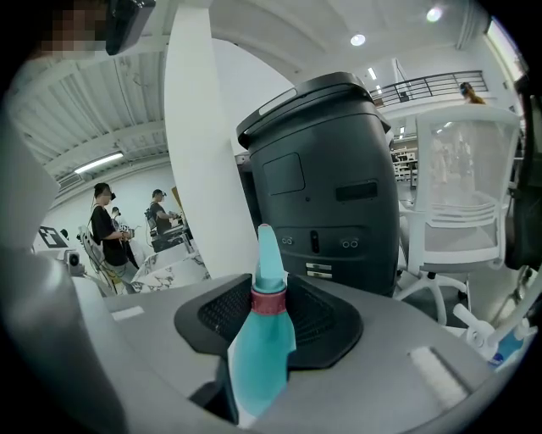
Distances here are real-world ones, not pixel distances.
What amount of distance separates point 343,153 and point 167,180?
4132 millimetres

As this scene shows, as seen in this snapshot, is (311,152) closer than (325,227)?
Yes

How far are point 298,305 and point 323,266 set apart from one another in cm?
41.6

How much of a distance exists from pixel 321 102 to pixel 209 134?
401mm

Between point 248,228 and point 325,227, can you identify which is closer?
point 325,227

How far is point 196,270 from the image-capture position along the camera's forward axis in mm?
641

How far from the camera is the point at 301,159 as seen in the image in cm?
37.7

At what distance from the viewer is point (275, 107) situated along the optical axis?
0.995 ft

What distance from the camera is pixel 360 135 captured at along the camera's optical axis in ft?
0.901

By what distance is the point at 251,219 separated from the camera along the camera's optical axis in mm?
587

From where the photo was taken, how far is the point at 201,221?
0.413 m

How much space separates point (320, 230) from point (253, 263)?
0.326 m

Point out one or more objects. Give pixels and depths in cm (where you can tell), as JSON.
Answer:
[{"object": "bottle", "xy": [257, 356]}, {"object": "tall black bin", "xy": [329, 169], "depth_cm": 33.9}, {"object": "white chair", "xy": [462, 195]}]

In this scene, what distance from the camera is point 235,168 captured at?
1.593ft

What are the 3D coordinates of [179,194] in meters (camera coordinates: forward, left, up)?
(0.367, 0.305, 0.059)

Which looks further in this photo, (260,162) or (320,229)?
(260,162)

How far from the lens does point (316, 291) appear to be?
0.067 meters

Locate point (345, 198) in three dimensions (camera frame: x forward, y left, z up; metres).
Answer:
(0.337, -0.213, 0.039)
